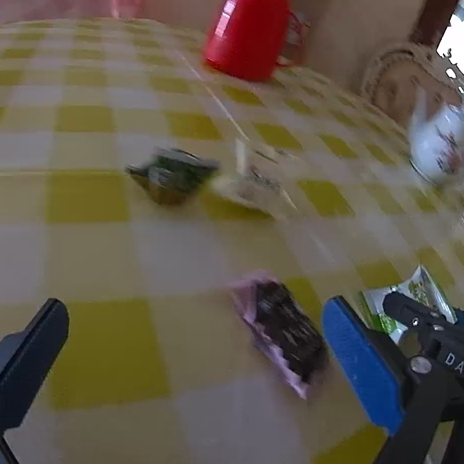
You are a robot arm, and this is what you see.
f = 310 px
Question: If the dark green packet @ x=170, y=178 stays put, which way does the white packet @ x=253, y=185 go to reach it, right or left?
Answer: left

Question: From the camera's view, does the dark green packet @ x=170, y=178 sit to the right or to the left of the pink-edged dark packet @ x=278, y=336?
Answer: left

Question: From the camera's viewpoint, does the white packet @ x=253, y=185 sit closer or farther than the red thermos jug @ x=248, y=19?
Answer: closer

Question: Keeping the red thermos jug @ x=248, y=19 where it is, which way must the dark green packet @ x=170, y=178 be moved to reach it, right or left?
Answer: right

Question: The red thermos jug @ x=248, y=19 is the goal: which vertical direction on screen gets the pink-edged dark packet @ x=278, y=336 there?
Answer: up

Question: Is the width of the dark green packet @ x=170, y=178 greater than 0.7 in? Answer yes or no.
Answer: yes

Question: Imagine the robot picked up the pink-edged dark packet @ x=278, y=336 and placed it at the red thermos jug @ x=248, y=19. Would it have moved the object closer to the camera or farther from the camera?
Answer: farther

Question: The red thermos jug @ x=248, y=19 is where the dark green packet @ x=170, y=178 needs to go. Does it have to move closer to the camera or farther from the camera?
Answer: farther

